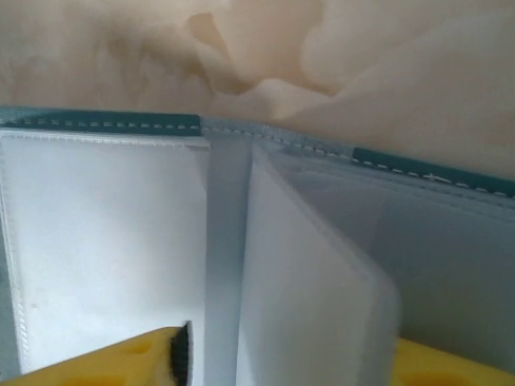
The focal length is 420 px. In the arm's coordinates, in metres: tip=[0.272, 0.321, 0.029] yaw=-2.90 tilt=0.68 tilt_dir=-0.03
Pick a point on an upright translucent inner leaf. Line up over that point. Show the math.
Upright translucent inner leaf: pixel (314, 291)
Going straight down, the gripper lands at: (271, 340)
Gap right in the image ≈ 0.019 m
Gap up in the image ≈ 0.025 m
Image right, in the arm's axes = (cos(yaw), sin(yaw)) = (cos(-2.90), sin(-2.90)) = (-0.971, -0.239)
Image up, in the arm's axes = (-sin(yaw), cos(yaw)) = (0.239, -0.971)
Move = gap right × image right + gap up × image up = 0.019 × (-0.971, -0.239) + 0.025 × (0.239, -0.971) = (-0.012, -0.029) m
Goal = tip + move = (0.272, 0.321) + (-0.012, -0.029) = (0.260, 0.292) m
Length of the move = √((-0.012)² + (-0.029)²) = 0.031 m
Lined up before the move (within 0.02 m)? 0.031 ≥ 0.02, so no
